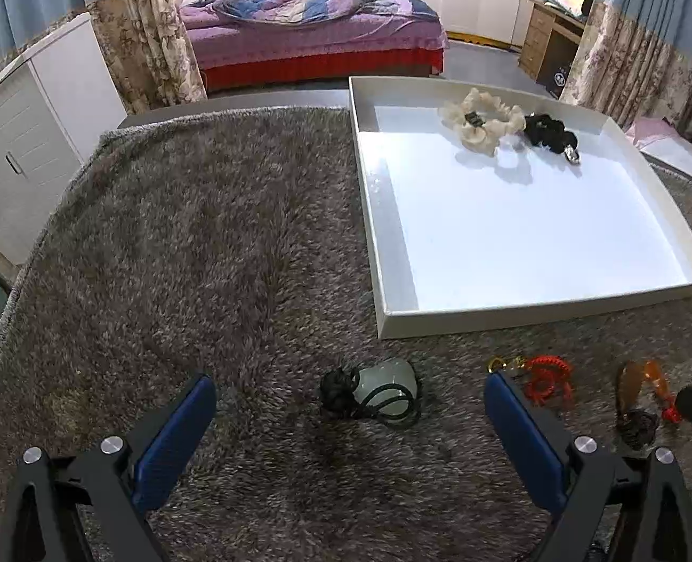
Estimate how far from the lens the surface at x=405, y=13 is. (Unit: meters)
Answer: 1.435 m
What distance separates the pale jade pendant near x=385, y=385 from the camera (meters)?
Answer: 0.161 m
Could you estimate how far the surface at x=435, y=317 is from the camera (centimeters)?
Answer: 15.1 cm
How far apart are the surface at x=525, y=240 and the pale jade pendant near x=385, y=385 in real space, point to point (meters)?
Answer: 0.146 m
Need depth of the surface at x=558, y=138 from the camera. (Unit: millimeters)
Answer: 259 mm
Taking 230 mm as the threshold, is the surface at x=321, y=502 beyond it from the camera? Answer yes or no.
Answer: no
